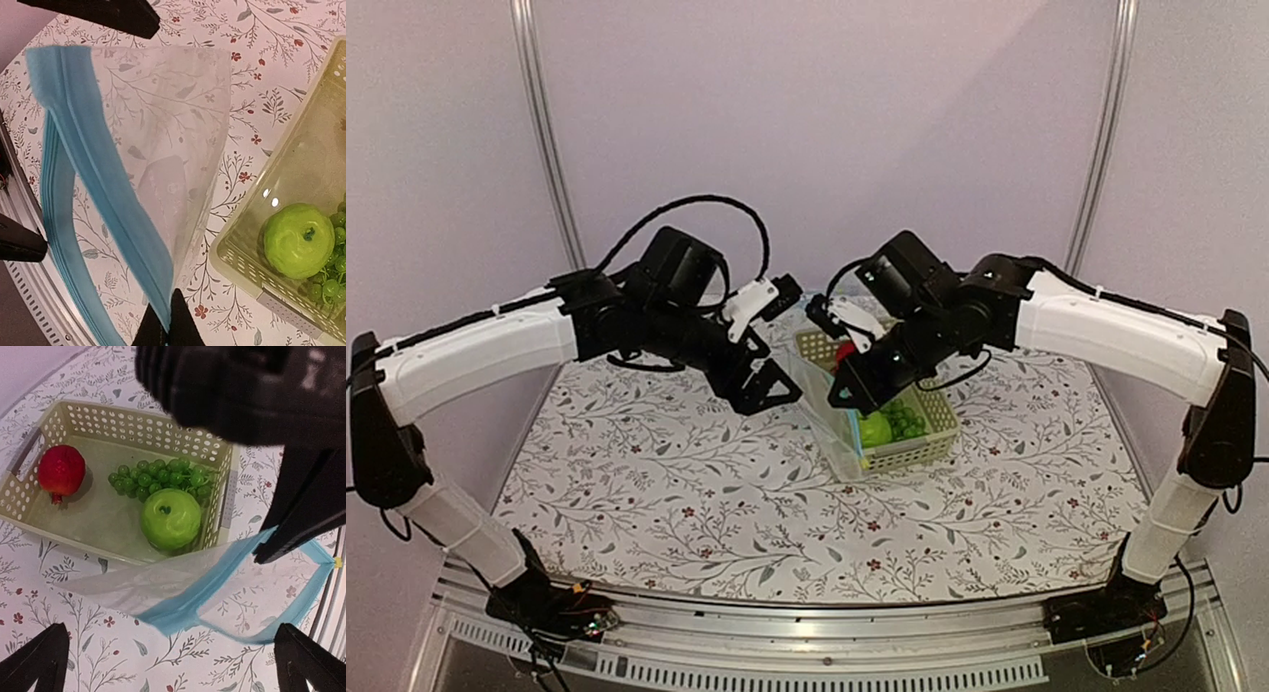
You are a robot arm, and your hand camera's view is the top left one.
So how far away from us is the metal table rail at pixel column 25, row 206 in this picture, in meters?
0.363 m.
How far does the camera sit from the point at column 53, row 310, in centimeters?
31.7 cm.
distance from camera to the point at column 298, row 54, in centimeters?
30.0 cm.
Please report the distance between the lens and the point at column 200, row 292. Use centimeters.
27.9 cm.
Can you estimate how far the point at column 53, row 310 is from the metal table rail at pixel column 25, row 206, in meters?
0.181 m.
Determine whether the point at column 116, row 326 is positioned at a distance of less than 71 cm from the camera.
Yes.
